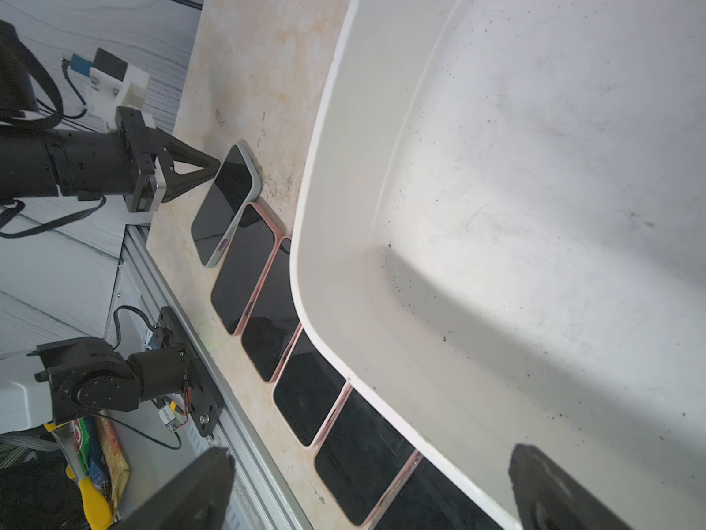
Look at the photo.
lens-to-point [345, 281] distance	22.7 centimetres
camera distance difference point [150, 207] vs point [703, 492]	21.2 centimetres
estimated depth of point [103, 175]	32.0 centimetres
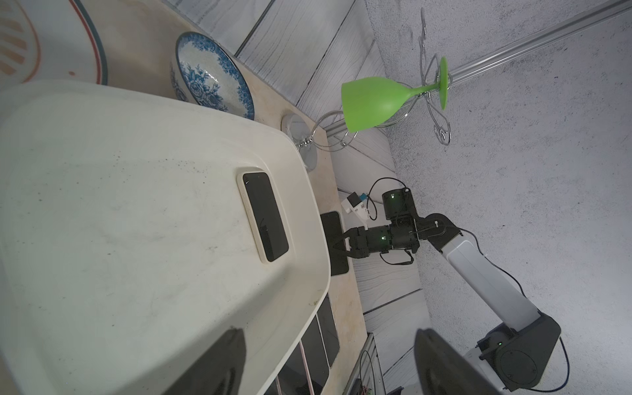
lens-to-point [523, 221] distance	63.2 centimetres
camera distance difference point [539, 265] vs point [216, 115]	37.6 centimetres
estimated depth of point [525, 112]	62.9 centimetres
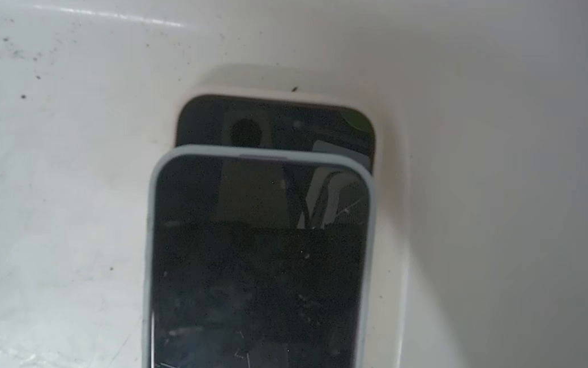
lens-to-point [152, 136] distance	13.4 centimetres
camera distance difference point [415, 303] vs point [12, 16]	4.2 centimetres
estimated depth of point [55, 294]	14.0 centimetres
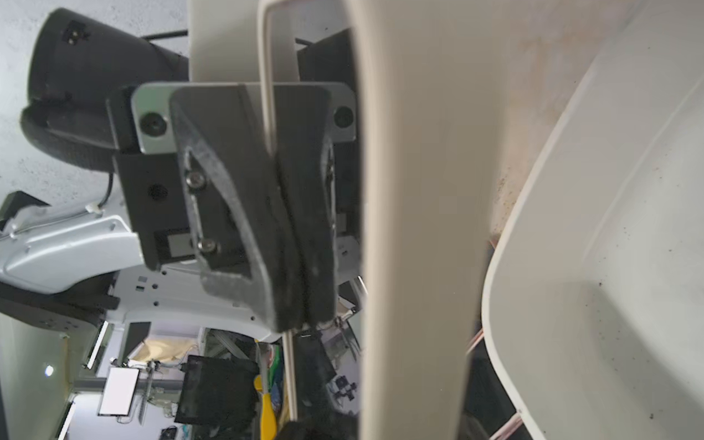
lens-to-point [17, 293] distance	33.3 centimetres
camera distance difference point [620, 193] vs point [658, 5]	6.0 centimetres
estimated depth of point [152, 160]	13.4 centimetres
